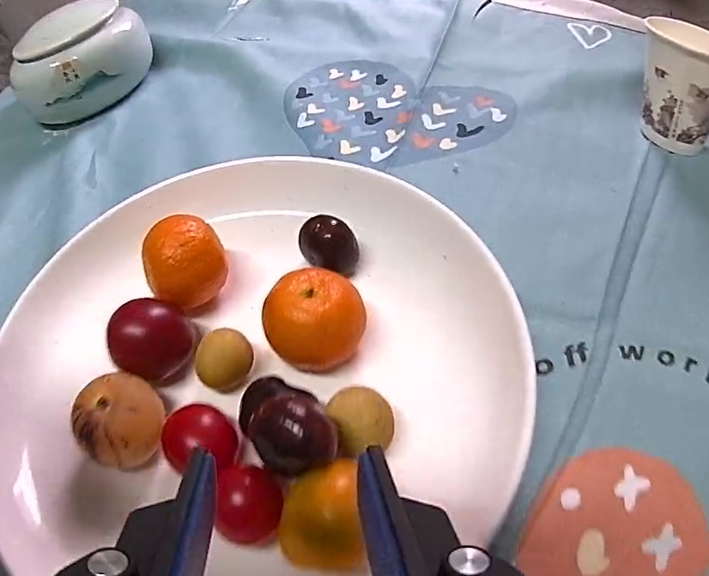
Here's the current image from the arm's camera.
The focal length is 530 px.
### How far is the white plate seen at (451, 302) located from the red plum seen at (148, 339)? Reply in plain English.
It's about 13.6 cm.

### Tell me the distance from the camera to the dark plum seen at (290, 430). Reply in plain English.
17.7 cm from the camera.

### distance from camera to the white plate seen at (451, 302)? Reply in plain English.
I'd say 24.0 cm.

